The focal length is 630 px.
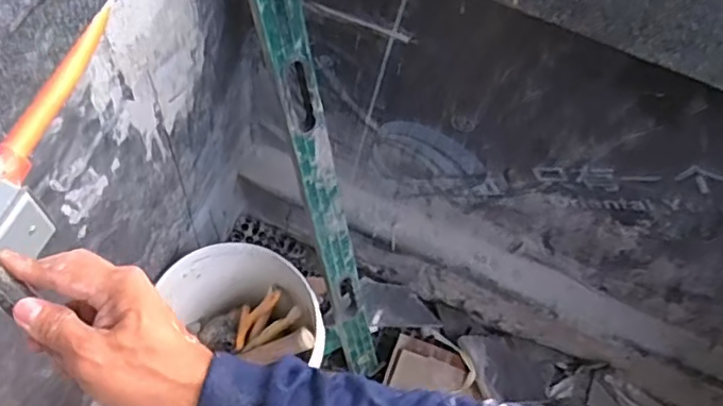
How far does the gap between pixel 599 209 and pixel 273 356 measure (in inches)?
21.62

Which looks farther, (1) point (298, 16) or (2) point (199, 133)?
(2) point (199, 133)

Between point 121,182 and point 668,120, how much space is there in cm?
63.9

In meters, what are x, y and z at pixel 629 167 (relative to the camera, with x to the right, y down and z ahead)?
(0.353, -0.048, 0.889)

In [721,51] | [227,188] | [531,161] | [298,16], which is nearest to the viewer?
[721,51]

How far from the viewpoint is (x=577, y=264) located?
1157mm

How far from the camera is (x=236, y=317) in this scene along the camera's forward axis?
119.1cm

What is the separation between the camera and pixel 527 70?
807 millimetres

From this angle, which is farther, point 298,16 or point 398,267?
point 398,267

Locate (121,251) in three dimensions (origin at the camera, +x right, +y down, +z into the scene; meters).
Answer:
(-0.318, 0.064, 0.809)

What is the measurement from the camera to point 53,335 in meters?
0.35

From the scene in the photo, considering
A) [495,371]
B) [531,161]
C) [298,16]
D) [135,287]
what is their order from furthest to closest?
[495,371] → [531,161] → [298,16] → [135,287]

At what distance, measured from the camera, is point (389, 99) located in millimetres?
948

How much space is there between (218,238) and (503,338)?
64.4 centimetres

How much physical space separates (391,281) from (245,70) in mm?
602

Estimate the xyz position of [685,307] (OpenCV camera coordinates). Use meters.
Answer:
(0.546, 0.178, 1.153)

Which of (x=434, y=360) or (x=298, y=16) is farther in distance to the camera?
(x=434, y=360)

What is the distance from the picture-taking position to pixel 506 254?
1.23 meters

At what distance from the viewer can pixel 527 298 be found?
1221mm

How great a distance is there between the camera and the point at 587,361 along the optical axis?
1.38 meters

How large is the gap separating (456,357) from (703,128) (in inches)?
27.91

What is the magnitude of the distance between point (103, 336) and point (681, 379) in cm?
121.4

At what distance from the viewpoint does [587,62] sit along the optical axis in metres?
0.75
